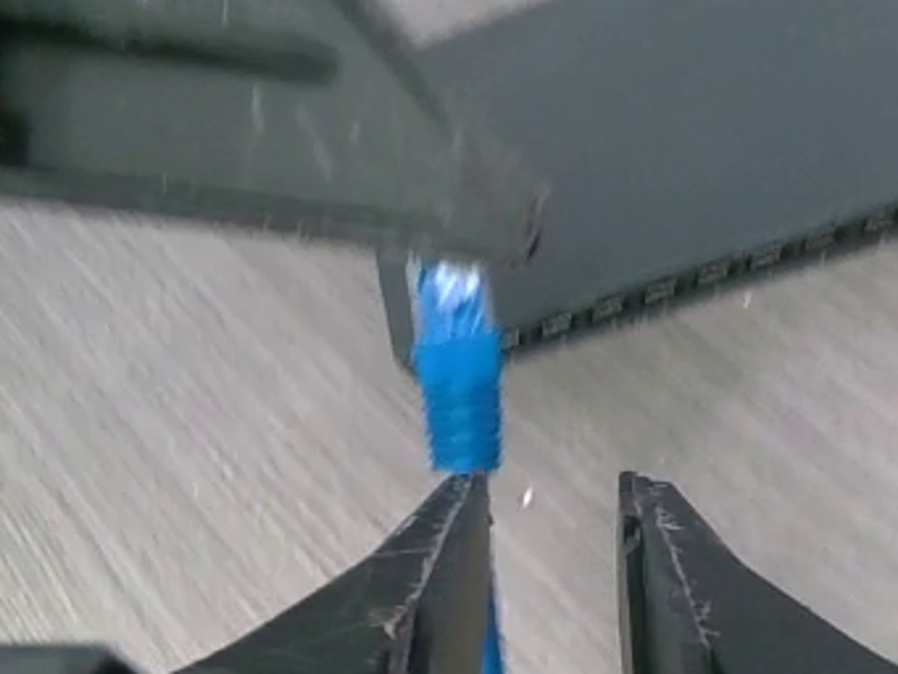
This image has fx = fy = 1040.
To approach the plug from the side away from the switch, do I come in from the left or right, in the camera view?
Left.

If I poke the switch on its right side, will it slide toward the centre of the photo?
Yes.

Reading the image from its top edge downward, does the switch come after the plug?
No.

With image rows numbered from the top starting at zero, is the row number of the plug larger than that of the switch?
Yes.

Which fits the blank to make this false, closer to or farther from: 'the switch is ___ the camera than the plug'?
Closer to.

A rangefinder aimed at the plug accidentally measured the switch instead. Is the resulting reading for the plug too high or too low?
Too high.

